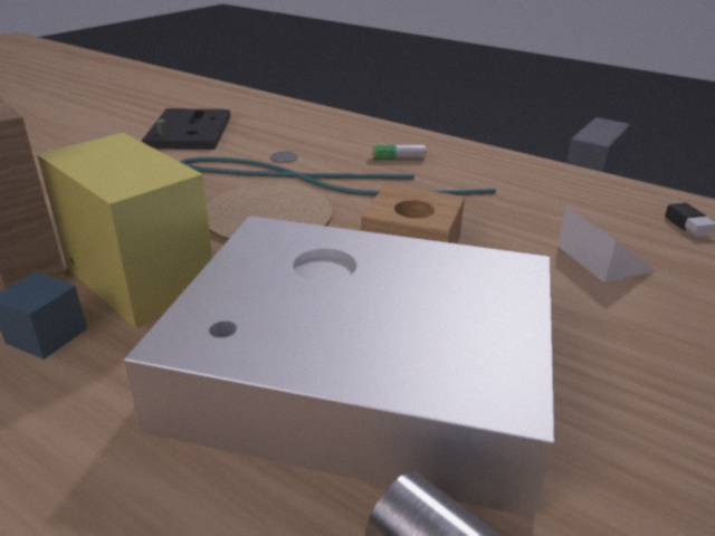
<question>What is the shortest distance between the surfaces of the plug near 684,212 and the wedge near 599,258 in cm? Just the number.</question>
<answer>6</answer>
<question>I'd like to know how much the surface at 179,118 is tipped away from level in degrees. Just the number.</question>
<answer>0</answer>
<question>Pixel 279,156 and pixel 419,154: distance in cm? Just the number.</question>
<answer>13</answer>
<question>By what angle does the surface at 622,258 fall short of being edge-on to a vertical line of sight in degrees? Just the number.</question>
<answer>0</answer>
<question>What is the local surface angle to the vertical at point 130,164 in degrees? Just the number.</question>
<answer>90</answer>
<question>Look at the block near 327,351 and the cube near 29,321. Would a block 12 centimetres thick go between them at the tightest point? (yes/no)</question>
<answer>no</answer>
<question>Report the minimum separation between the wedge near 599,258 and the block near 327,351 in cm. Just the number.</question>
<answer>7</answer>
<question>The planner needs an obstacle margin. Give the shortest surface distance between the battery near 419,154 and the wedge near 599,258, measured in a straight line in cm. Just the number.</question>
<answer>18</answer>
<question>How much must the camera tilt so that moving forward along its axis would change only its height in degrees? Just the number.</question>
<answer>58</answer>
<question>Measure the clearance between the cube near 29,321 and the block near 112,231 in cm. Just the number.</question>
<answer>2</answer>
